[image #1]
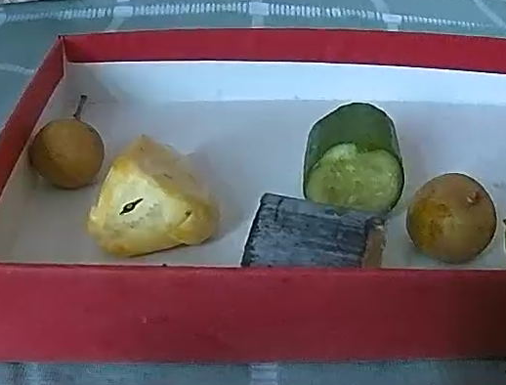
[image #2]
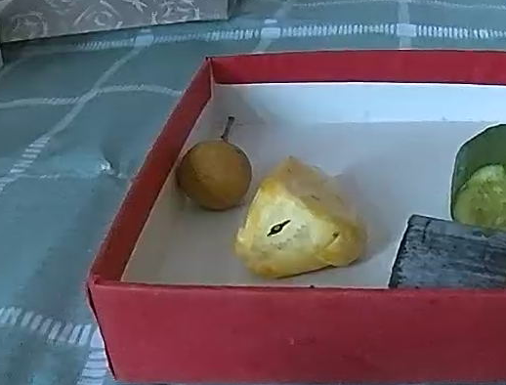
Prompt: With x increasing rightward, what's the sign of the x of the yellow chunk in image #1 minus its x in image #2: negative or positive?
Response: negative

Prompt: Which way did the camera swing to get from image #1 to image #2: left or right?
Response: left

